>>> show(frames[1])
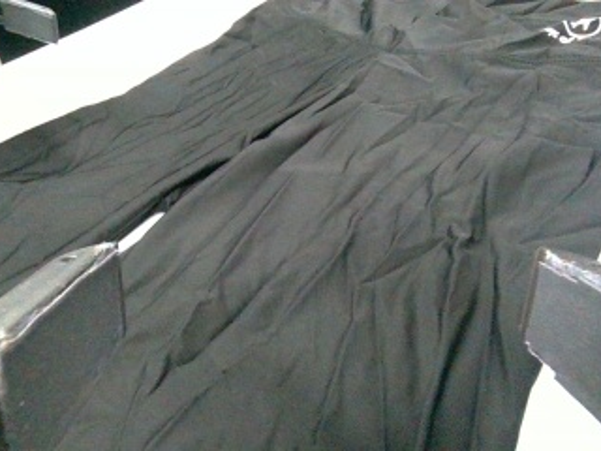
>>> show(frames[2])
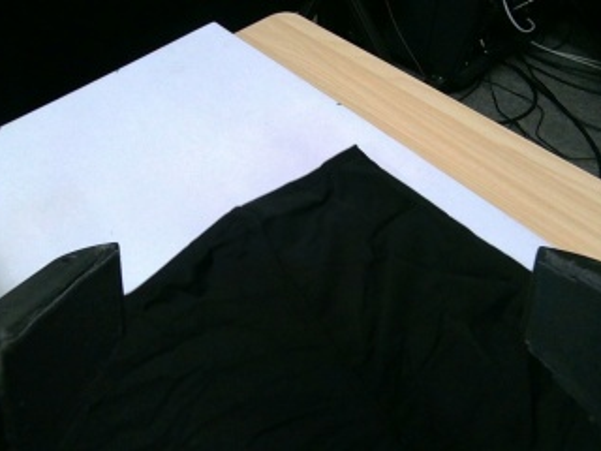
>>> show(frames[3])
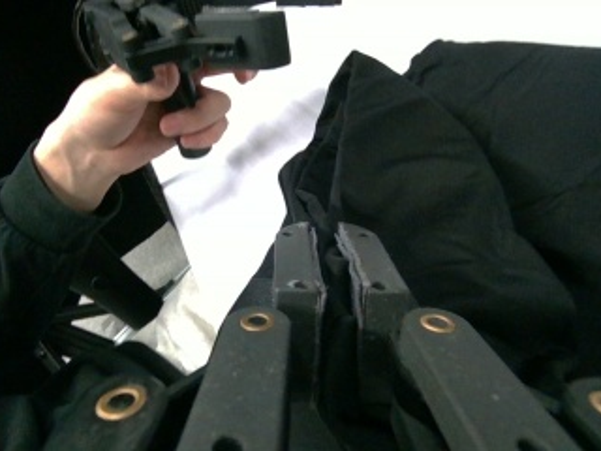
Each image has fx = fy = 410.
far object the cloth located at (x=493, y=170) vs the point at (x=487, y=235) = The cloth located at (x=493, y=170)
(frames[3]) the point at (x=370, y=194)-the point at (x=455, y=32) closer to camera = The point at (x=370, y=194)
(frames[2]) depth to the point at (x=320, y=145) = 0.332 meters
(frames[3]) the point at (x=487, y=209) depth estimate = 0.147 meters
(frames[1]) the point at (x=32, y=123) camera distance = 0.344 meters
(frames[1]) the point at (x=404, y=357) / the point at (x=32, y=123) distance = 0.362 meters
